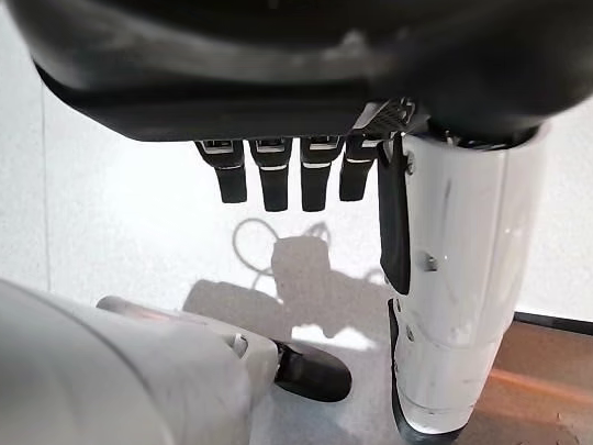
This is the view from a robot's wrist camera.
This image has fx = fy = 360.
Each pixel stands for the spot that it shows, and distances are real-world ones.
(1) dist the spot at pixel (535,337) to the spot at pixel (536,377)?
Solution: 5.4 centimetres
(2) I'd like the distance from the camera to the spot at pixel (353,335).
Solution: 52.2 centimetres
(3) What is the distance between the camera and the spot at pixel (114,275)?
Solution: 55.5 centimetres
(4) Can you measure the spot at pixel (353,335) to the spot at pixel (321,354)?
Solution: 6.0 centimetres
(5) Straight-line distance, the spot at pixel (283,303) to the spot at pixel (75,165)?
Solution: 42.8 centimetres
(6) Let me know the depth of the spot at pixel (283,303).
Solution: 53.6 centimetres
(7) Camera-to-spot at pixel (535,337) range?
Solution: 51.4 centimetres
